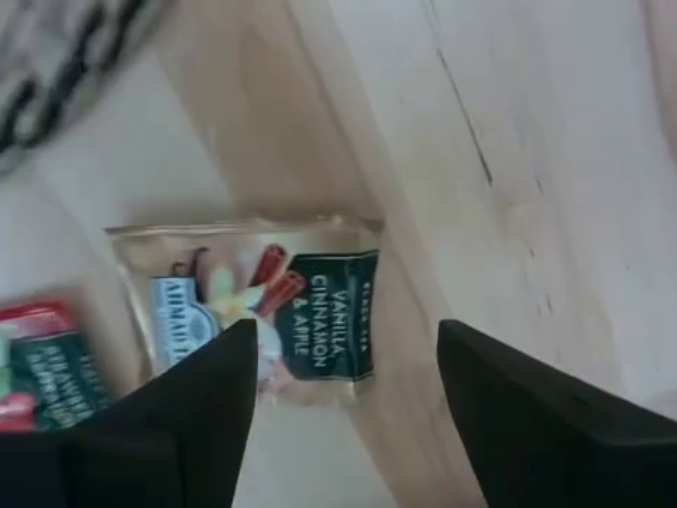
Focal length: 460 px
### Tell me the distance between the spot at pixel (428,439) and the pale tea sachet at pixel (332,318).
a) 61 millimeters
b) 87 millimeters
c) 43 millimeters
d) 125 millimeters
a)

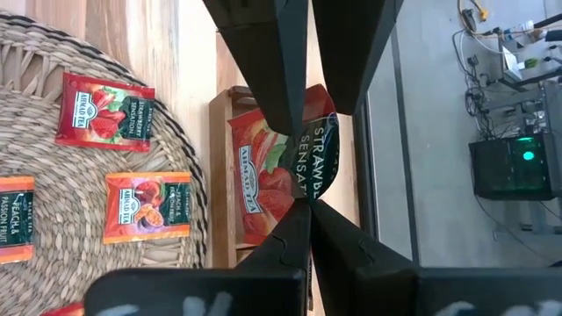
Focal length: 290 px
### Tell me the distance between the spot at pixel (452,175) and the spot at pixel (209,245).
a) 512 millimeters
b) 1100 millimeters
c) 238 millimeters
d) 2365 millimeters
d)

